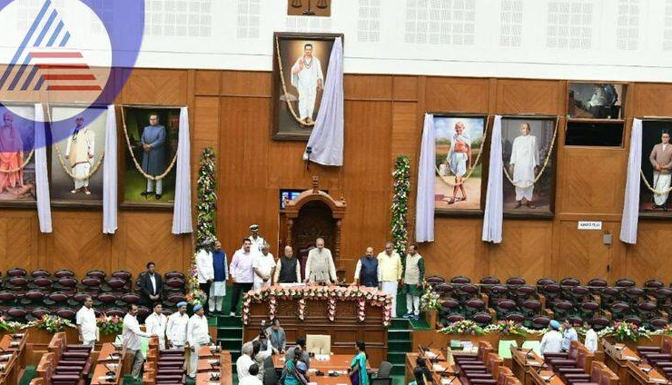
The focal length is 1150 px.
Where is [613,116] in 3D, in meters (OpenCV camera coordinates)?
(7.31, -2.00, 30.35)

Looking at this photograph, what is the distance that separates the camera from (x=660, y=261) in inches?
1209

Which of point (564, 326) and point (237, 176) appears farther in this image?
point (237, 176)

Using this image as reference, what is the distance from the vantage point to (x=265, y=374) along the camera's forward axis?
21.3 metres

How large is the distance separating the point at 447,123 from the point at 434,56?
178 centimetres

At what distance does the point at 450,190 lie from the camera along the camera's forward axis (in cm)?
3021

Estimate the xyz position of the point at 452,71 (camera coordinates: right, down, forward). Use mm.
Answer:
(3043, -3162, 30042)

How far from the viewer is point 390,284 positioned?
27.1 metres

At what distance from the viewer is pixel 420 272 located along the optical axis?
27.4 meters

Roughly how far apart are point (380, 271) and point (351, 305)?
211 centimetres

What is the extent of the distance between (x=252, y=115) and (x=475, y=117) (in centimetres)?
580

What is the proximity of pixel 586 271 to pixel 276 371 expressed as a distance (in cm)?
1131

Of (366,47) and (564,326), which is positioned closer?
(564,326)

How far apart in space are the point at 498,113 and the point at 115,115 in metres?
9.88

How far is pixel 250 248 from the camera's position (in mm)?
26675

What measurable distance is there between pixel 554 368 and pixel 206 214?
33.5ft

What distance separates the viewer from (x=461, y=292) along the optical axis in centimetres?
2804

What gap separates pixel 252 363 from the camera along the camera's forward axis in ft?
69.4

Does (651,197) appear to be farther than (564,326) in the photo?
Yes

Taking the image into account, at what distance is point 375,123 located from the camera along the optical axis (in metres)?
30.0

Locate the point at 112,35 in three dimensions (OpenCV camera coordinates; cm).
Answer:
(-570, -399, 2932)
